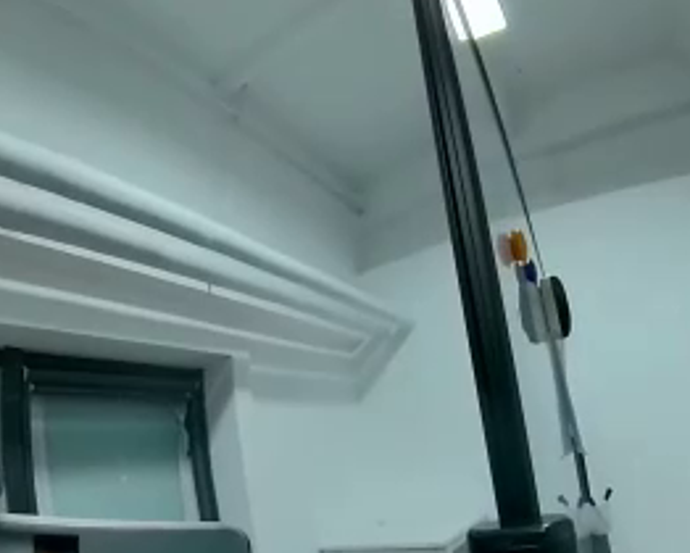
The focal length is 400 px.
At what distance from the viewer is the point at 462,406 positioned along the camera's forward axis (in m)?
2.289

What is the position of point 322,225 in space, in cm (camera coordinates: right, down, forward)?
(-16.3, -36.9, 307.4)

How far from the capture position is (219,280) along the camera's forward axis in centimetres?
186.8

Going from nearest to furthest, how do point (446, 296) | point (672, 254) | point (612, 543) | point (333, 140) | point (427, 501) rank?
1. point (612, 543)
2. point (672, 254)
3. point (427, 501)
4. point (446, 296)
5. point (333, 140)

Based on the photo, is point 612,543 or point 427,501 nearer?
point 612,543

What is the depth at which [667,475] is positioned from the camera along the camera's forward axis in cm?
139.9

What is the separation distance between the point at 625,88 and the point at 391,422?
291.4 centimetres

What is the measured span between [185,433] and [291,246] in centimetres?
128.5

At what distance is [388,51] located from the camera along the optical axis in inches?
97.37

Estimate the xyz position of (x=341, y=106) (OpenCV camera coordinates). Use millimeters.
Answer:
(-62, -1131, 2807)

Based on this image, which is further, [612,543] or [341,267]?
[341,267]

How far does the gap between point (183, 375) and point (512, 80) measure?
2760 mm

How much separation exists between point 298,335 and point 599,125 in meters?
2.447

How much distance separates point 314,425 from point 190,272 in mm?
1181

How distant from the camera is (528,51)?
2.452 metres

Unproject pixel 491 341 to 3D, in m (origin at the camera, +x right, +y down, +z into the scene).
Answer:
(0.056, 0.023, 0.148)

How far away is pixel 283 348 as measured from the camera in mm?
2444

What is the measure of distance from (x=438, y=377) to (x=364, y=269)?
1061 millimetres

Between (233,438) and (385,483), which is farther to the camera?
(385,483)

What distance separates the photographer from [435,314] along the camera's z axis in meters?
2.617

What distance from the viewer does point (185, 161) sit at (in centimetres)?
226.6

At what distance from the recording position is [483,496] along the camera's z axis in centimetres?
201.2

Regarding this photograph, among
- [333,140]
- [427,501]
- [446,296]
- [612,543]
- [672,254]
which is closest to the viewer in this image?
[612,543]
